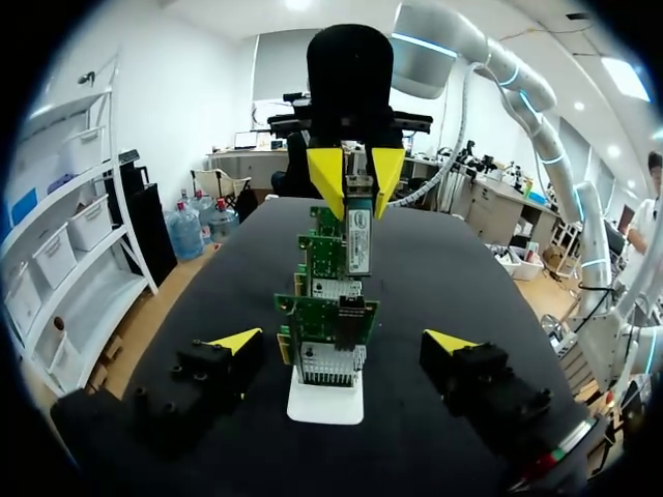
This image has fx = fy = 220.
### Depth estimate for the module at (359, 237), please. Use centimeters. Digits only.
11.8

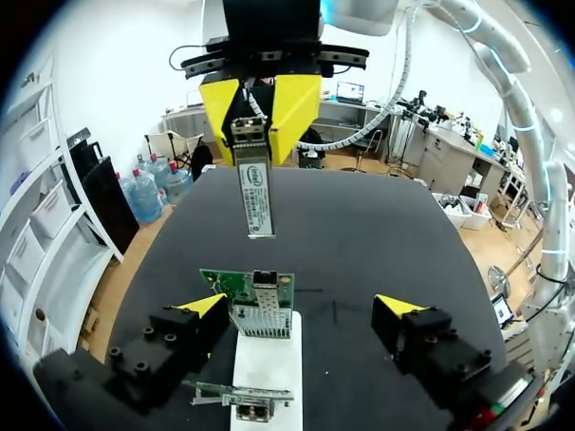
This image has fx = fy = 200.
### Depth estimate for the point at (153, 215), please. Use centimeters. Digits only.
148.4

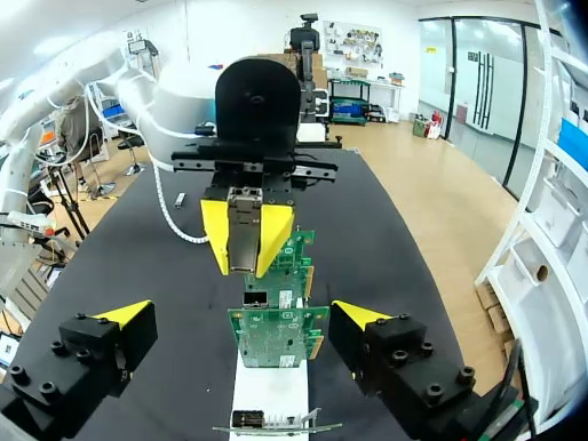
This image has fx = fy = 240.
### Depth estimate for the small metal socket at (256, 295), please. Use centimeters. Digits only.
14.7

